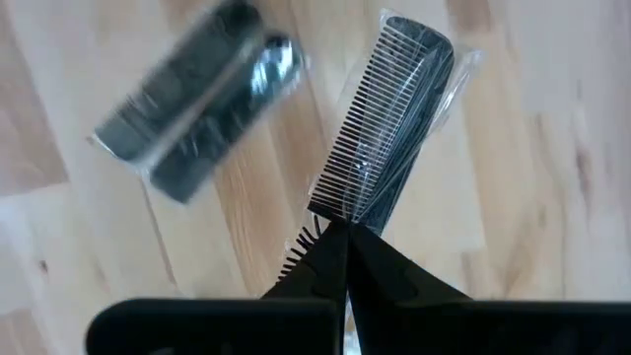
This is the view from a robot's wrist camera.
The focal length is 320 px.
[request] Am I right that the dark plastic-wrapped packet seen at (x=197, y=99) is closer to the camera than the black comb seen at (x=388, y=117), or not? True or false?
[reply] false
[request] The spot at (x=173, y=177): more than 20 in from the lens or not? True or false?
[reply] false
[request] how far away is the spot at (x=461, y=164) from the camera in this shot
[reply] 22 cm.
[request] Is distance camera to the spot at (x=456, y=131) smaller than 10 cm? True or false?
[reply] false
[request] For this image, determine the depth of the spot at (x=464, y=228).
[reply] About 23 cm.
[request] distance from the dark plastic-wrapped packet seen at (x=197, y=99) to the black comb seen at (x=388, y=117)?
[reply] Roughly 14 cm.
